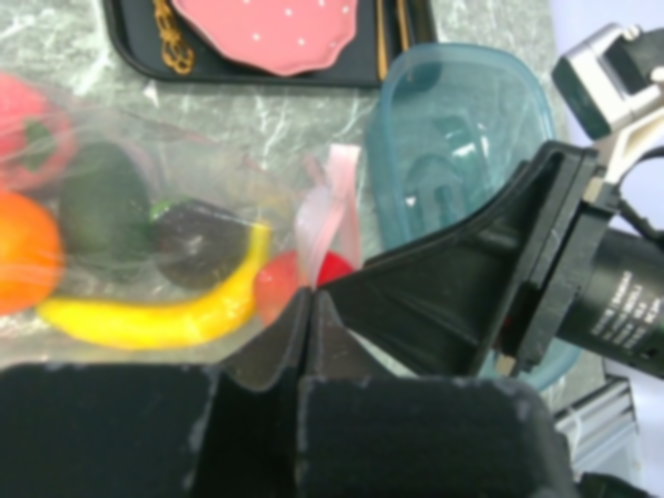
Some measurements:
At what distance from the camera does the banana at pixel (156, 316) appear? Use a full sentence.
The camera sees the banana at pixel (156, 316) at a depth of 0.268 meters.
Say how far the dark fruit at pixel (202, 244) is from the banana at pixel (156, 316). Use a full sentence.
Between the dark fruit at pixel (202, 244) and the banana at pixel (156, 316), the distance is 0.058 meters.
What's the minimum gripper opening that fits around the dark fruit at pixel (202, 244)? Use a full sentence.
The real width of the dark fruit at pixel (202, 244) is roughly 0.066 meters.
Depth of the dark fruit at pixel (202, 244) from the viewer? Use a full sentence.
The distance from the camera to the dark fruit at pixel (202, 244) is 0.288 meters.
